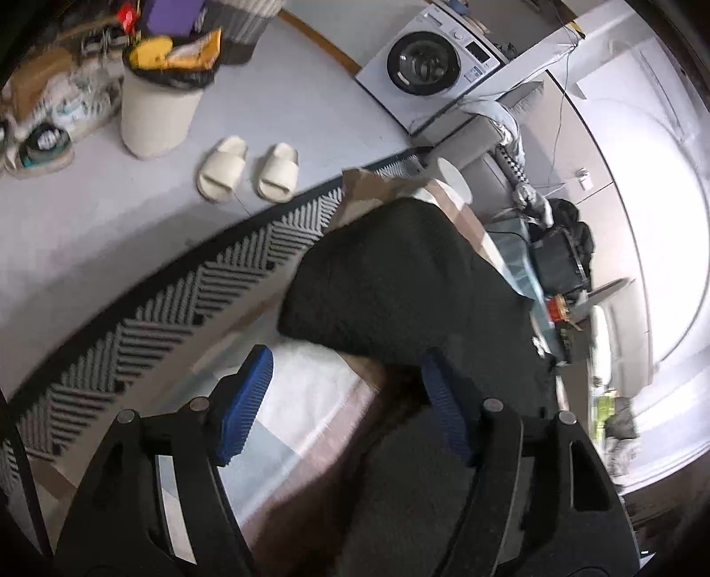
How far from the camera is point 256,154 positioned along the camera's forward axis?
3.231 feet

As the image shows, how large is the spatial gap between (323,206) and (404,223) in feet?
2.670

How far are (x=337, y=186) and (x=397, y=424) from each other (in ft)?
3.715

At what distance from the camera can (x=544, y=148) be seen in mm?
1698

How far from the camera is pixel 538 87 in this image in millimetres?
1349

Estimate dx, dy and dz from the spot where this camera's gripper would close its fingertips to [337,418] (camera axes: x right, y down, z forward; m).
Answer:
(-0.007, 0.062, 0.046)

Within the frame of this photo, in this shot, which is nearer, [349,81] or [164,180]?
[164,180]

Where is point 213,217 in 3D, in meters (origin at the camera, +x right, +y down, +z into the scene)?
(-0.416, -0.195, 0.764)

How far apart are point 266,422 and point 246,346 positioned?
5.2cm

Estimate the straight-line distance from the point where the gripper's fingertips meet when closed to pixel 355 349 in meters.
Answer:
0.061

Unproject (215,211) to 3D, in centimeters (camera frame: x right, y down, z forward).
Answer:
(-41.5, -21.9, 77.4)

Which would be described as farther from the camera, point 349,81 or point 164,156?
point 349,81

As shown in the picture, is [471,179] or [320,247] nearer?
[320,247]

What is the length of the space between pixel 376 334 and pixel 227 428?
0.145m

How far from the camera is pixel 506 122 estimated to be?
139.2 cm

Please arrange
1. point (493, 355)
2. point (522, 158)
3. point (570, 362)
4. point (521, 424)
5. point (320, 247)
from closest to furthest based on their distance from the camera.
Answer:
point (521, 424), point (320, 247), point (493, 355), point (570, 362), point (522, 158)

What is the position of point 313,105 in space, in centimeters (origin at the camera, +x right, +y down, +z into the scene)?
(-20.4, -105.0, 140.3)

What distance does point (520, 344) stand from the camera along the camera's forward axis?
407 millimetres

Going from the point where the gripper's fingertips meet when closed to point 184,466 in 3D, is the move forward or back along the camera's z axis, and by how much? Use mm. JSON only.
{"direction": "back", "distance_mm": 83}

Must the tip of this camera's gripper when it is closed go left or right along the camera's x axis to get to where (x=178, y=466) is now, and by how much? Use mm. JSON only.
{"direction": "left", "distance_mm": 42}

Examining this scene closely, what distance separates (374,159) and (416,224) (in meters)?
1.392

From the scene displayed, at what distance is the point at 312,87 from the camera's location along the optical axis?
4.940 ft

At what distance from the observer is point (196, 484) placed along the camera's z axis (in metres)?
0.043

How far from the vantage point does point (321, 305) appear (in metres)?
0.189

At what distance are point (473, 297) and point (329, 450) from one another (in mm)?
269

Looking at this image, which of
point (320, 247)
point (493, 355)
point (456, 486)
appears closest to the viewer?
point (456, 486)

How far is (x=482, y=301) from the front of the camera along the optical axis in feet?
1.164
